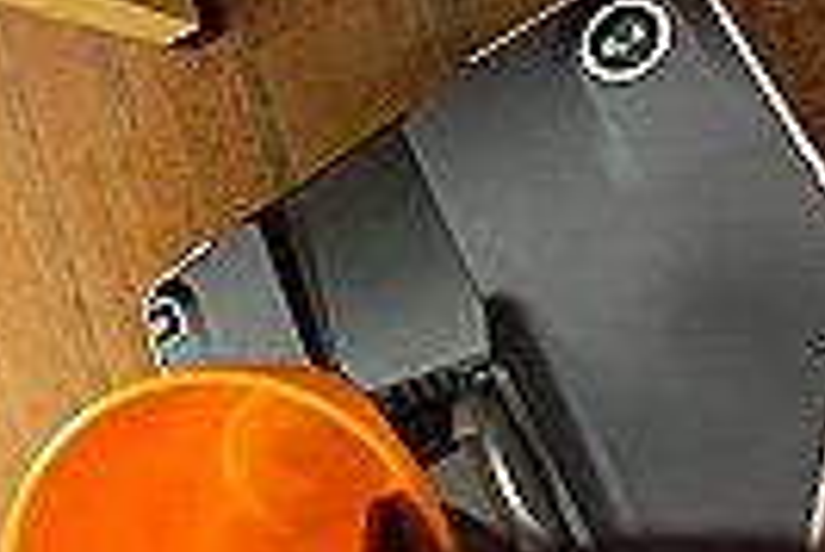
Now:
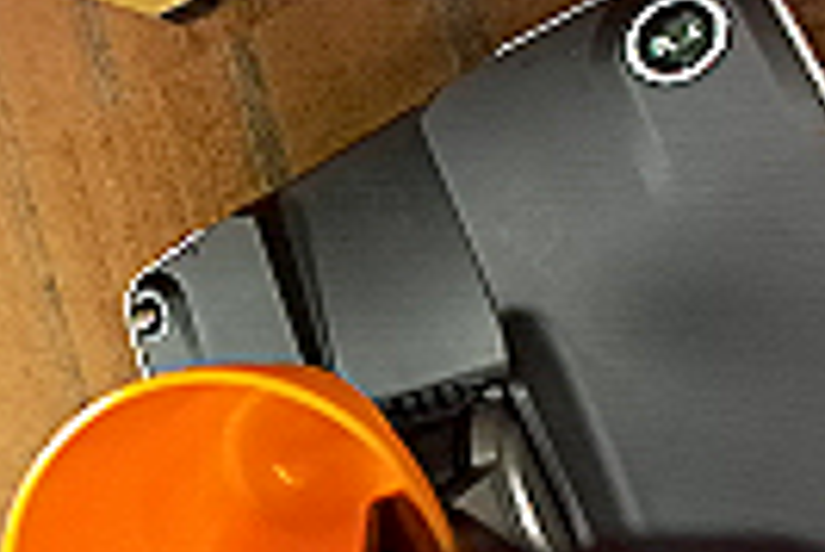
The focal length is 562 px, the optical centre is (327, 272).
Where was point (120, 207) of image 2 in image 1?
[141, 225]
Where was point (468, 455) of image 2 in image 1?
[449, 431]
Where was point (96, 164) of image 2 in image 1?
[117, 185]
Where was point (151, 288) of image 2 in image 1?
[168, 294]
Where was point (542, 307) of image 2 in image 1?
[520, 293]
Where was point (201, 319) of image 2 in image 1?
[213, 321]
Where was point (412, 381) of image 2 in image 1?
[407, 371]
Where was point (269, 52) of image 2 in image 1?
[274, 72]
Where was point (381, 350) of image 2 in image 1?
[379, 344]
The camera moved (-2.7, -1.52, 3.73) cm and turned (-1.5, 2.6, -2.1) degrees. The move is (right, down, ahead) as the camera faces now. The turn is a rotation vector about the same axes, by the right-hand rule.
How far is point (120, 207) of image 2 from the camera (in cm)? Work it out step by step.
Match in image 1: (141, 225)
Lens distortion: small
Corrected for the turn = (141, 225) rotated by (1.5, -2.6, 2.1) degrees = (114, 202)
Parallax in x = 114 - 120 = -6 px, too small to triangulate
Depth ≈ 101.5 cm
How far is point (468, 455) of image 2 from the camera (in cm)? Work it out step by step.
Match in image 1: (449, 431)
Lens distortion: small
Corrected for the turn = (449, 431) rotated by (1.5, -2.6, 2.1) degrees = (416, 418)
Parallax in x = 416 - 468 = -52 px
Pixels from centre = 416 - 327 = 89 px
Depth = (focal length * move right - pixels from centre * move ahead) / parallax = (562 * (-2.7) - 89 * 3.73) / (-52) = (-1517.4 - 331.97) / (-52) = -1849.37 / (-52) = 35.6 cm
